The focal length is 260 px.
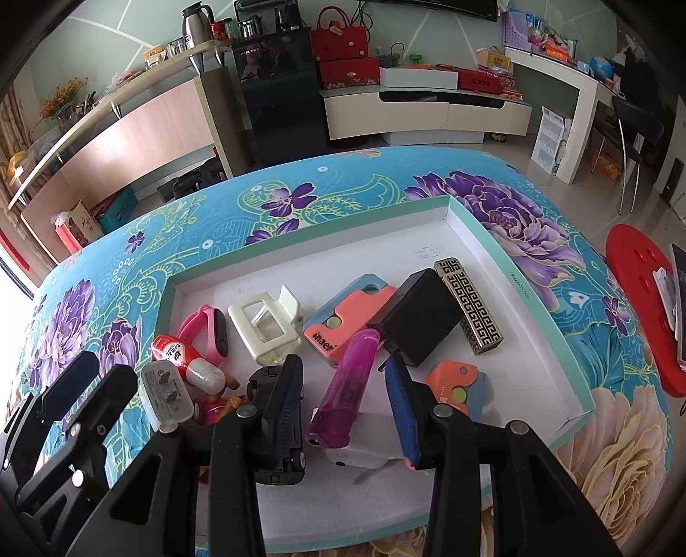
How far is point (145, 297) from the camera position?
0.245 metres

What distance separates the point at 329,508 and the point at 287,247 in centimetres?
21.1

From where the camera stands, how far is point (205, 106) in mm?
624

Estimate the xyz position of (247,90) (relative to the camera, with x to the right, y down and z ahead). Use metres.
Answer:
(-0.398, -0.865, 0.808)

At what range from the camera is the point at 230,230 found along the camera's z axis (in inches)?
11.04

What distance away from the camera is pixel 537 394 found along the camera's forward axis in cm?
14.1

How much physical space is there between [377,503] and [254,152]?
5.186 feet

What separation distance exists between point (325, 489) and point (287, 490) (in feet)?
0.082

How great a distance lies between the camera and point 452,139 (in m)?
1.234

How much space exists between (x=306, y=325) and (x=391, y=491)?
4.92 inches

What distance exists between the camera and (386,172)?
0.308 m

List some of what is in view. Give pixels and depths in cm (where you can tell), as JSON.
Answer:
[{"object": "purple lighter", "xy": [347, 385], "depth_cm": 11.5}, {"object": "black toy car", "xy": [274, 385]}, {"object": "red tube", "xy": [180, 355], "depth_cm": 15.2}, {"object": "black adapter", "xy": [418, 316], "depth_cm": 15.3}, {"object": "cream clip", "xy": [264, 325], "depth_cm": 17.4}, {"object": "gold-patterned case", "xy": [469, 312], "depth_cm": 17.2}]

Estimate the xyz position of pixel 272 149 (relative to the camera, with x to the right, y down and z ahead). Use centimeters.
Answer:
(-32.5, -68.3, 106.8)

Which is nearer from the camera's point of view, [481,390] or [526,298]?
[481,390]

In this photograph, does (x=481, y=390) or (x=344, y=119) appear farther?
(x=344, y=119)

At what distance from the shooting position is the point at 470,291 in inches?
7.12

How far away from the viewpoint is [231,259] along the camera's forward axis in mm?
225
